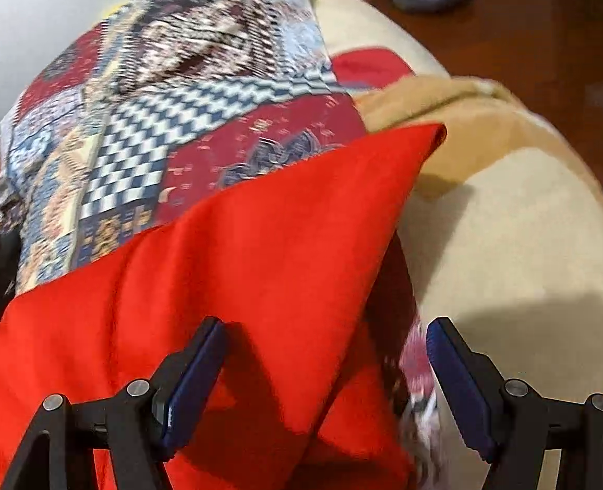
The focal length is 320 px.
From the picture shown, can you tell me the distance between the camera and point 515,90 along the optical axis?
0.670m

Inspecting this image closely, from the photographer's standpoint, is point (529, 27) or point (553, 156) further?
point (529, 27)

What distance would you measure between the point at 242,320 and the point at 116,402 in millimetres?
63

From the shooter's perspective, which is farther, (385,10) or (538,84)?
(385,10)

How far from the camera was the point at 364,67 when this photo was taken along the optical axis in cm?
27.5

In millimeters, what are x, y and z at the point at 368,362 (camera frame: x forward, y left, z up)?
(115, -25, -45)

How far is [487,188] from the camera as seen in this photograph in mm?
137

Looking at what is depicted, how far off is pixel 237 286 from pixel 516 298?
0.119m

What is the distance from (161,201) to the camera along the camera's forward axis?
22.8cm

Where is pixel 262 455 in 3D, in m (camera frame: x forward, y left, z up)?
(0.099, 0.016, -0.077)

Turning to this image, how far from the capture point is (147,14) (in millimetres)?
375

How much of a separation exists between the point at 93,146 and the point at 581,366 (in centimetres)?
42.2

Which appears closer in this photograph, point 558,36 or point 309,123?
point 309,123

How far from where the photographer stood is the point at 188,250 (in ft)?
0.453

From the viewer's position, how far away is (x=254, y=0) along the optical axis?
338mm

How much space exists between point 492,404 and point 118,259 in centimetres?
17.7

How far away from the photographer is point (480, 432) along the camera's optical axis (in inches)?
2.39

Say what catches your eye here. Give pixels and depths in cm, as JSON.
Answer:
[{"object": "wooden floor", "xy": [517, 32], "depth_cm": 73.5}, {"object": "tan blanket", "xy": [517, 236], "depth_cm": 12.3}]
